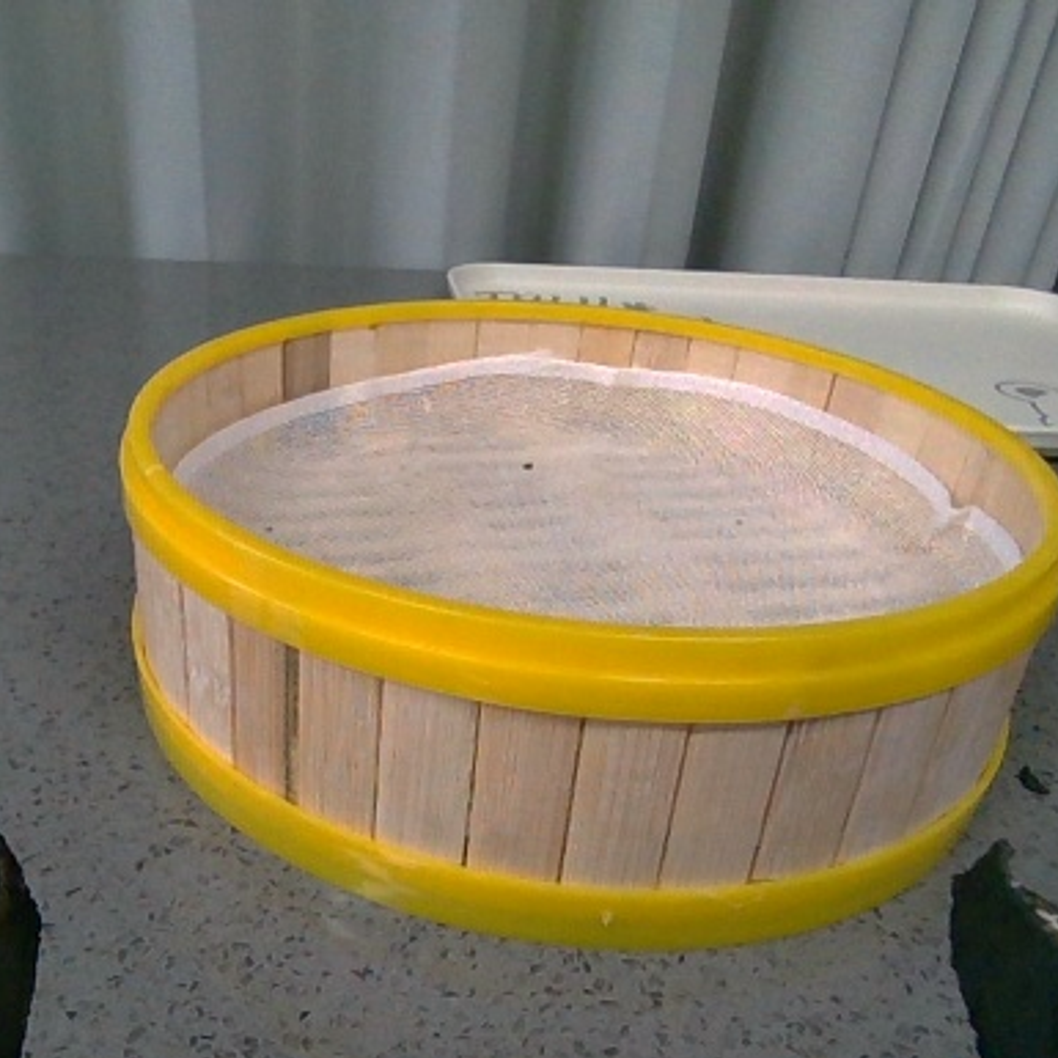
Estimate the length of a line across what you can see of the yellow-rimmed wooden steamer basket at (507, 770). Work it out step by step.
True size ≈ 17.6 cm
Edge pixels: (137, 598), (1026, 654)
Size in the image = √((1026 - 137)² + (654 - 598)²) = 891 px
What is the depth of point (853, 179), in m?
0.678
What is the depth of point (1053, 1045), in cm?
8.6
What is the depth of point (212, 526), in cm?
20.4
